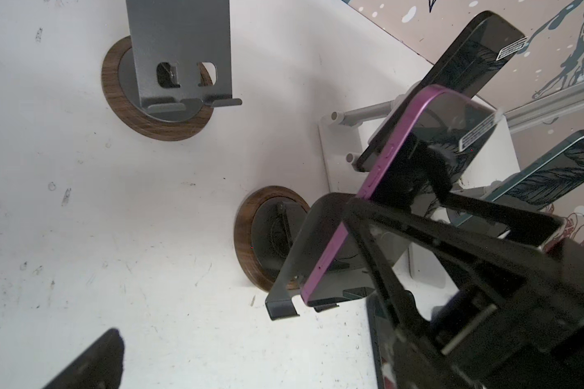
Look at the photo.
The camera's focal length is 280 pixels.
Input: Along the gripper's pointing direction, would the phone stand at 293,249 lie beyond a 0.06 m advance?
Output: yes
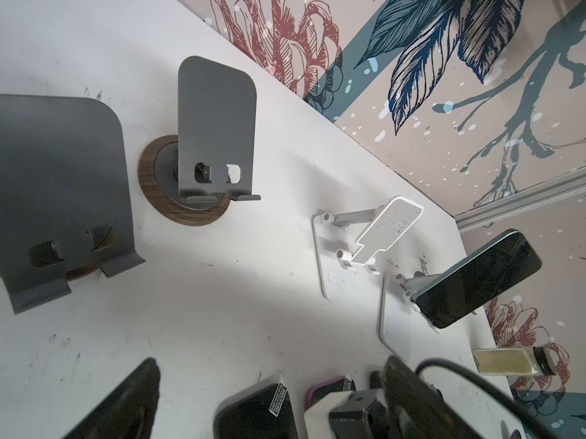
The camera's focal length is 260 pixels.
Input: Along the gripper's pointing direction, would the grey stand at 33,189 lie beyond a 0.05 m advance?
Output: yes
